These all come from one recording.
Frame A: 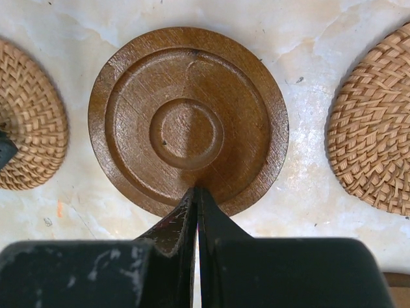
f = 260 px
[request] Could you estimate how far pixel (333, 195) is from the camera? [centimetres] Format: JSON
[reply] {"estimate_cm": 15.1}
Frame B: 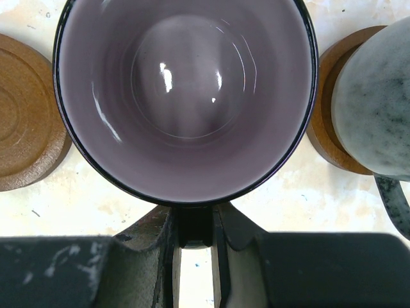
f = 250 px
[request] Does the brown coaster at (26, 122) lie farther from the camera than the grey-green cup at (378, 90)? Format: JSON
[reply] {"estimate": true}
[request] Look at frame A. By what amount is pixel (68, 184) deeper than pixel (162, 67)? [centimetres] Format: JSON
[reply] {"estimate_cm": 4.4}
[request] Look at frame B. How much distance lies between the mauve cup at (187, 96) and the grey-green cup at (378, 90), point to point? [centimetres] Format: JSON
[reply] {"estimate_cm": 9.5}
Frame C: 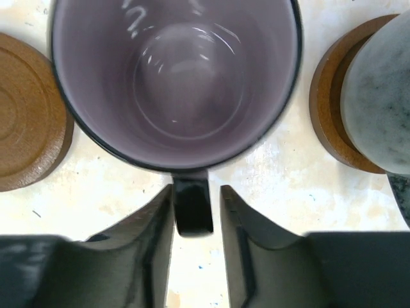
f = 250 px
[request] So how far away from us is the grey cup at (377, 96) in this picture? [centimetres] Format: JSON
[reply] {"estimate_cm": 12.0}
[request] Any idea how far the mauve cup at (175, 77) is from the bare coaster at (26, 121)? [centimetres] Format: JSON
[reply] {"estimate_cm": 10.7}
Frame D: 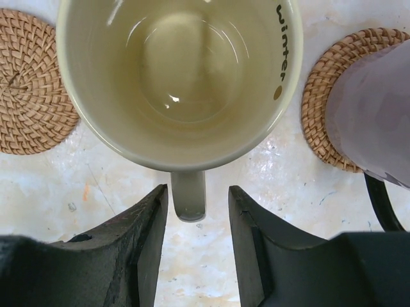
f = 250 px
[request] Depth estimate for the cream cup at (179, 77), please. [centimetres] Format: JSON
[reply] {"estimate_cm": 16.8}
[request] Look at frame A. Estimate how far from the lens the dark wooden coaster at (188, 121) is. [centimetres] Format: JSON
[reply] {"estimate_cm": 13.8}
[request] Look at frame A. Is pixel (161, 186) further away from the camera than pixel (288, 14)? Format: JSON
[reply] {"estimate": true}
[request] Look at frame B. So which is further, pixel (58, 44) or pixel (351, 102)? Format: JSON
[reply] {"estimate": "pixel (351, 102)"}
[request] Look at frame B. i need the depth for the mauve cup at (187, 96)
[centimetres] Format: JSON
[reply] {"estimate_cm": 12.2}
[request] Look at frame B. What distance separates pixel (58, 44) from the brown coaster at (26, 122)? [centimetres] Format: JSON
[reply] {"estimate_cm": 12.1}
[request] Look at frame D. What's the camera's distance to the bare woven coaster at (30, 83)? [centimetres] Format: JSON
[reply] {"estimate_cm": 17.3}
